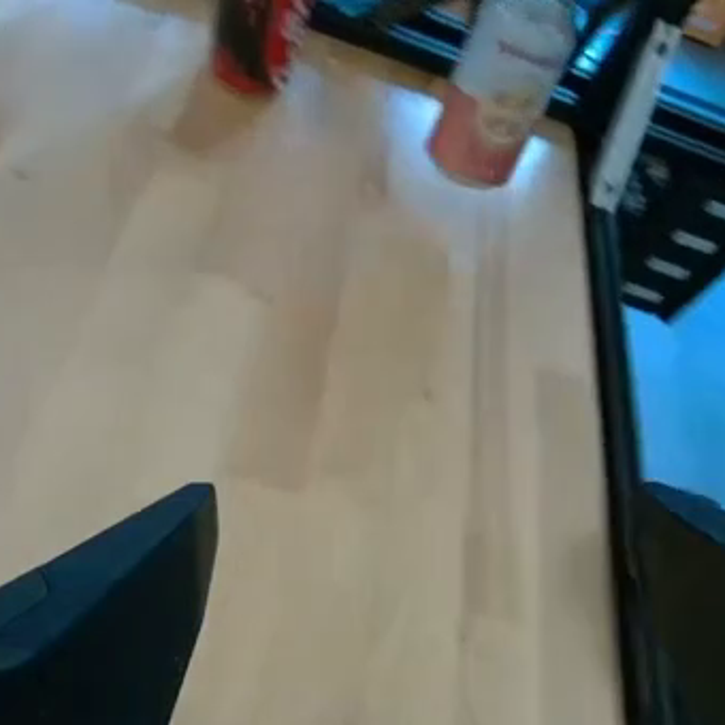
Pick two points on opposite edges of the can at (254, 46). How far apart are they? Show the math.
Actual span ~ 6.2 cm
Edge pixels: (214, 46), (297, 46)
Span in the image = 297 - 214 = 83 px
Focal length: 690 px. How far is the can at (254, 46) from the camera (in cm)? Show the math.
Distance = focal length * actual span / span in the image = 690 * 6.2 / 83 = 51.5 cm
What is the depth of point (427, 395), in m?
0.43
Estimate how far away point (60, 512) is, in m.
0.33
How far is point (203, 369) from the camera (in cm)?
39.1
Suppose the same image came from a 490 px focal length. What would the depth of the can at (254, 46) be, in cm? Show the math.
Distance = focal length * actual span / span in the image = 490 * 6.2 / 83 = 36.6 cm
